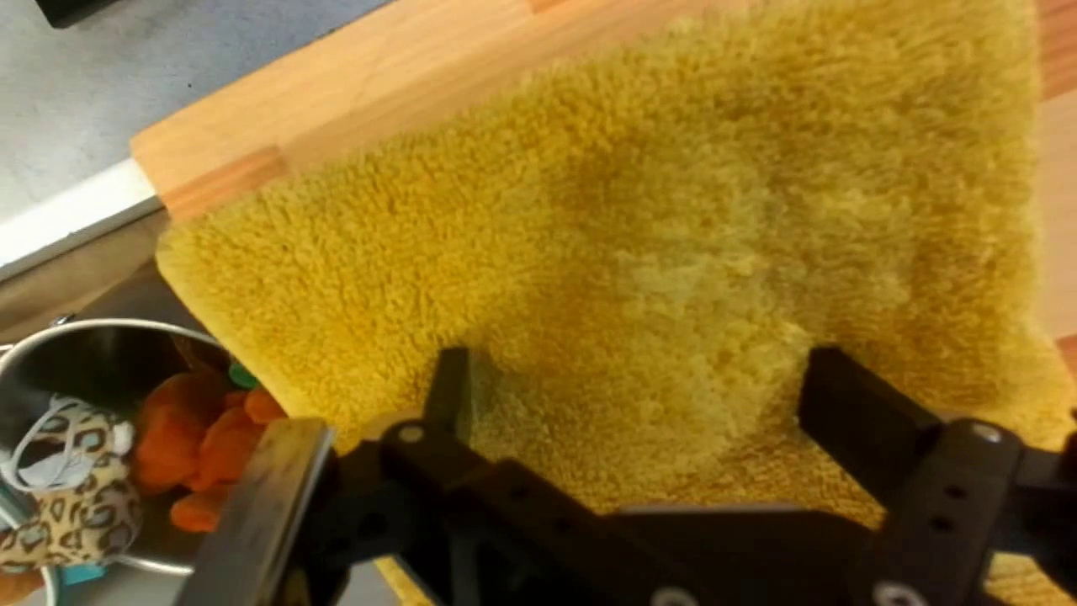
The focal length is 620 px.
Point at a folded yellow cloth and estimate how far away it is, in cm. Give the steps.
Location: (547, 226)
Endpoints: (205, 326), (1036, 241)
Apparent span = √((1036 − 205)² + (326 − 241)²) = 835 px
Physical span ≈ 19.0 cm
Distance from the camera = focal length × physical span / apparent span = 620 × 19.0 / 835 = 14.1 cm
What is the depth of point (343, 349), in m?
0.15
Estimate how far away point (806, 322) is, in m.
0.15
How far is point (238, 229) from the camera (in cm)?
14.4
